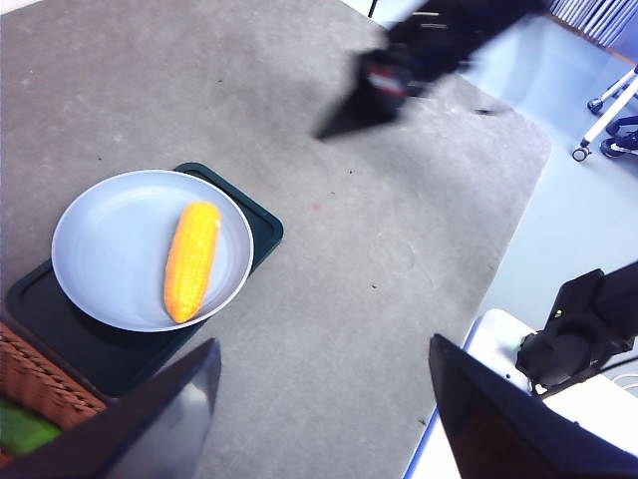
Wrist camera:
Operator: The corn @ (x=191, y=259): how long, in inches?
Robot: 5 inches
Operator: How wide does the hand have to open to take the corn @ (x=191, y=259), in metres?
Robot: 0.05 metres
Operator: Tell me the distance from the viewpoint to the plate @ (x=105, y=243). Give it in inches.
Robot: 20 inches
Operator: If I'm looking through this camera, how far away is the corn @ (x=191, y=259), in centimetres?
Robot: 48 centimetres
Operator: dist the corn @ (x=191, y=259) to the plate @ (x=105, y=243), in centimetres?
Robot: 11 centimetres
